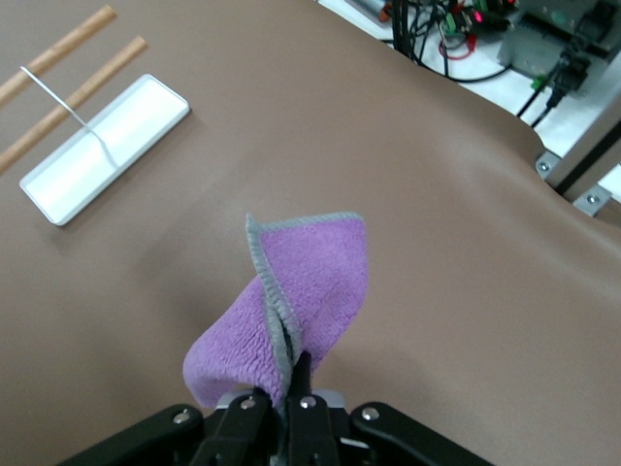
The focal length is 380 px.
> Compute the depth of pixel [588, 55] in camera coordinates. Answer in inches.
16.4 in
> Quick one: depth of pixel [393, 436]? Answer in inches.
3.9 in
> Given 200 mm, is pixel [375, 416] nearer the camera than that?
yep
